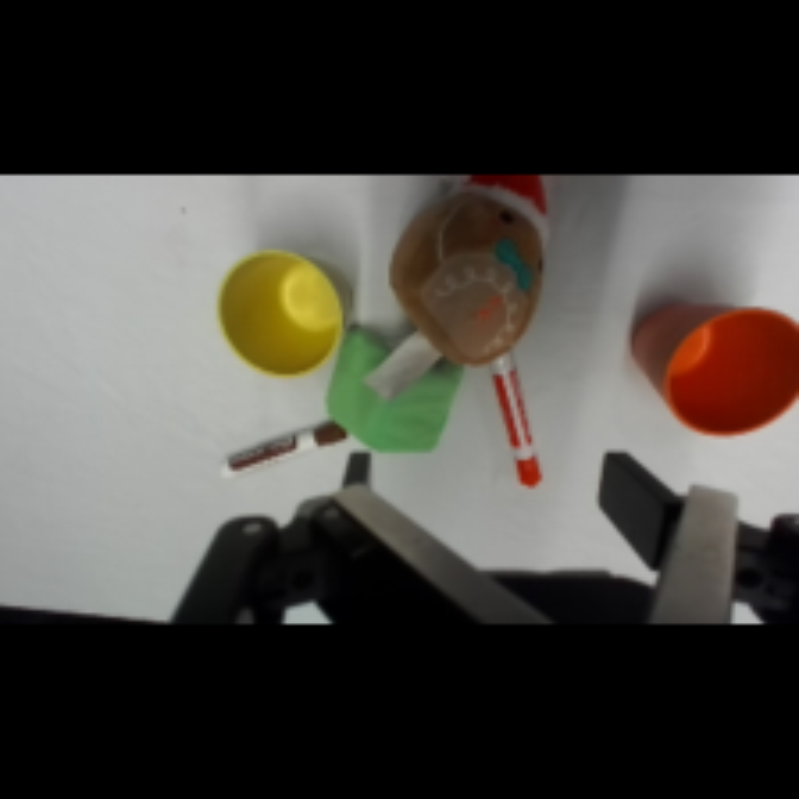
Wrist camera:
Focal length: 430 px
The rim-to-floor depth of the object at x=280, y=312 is 74mm.
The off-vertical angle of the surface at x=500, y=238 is 55 degrees.
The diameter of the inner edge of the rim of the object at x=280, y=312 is 72mm.
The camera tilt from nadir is 21 degrees.
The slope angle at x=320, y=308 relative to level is 1 degree.
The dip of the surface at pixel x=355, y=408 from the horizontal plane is 35 degrees.
